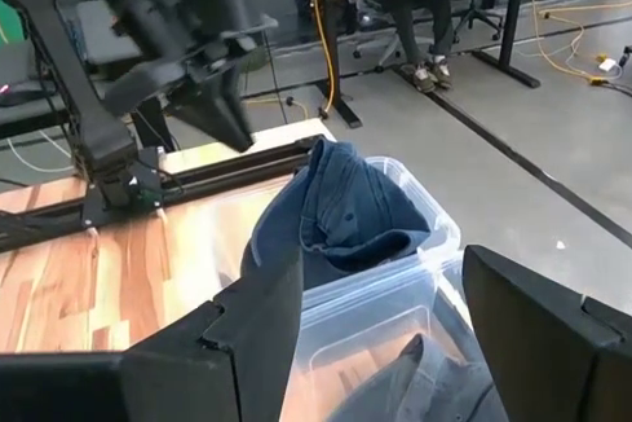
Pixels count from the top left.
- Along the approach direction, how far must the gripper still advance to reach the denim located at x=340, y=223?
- 0.302 m from the fingertips.
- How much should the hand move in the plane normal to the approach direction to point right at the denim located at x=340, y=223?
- It's 0.021 m to the left and 0.131 m down in the gripper's frame.
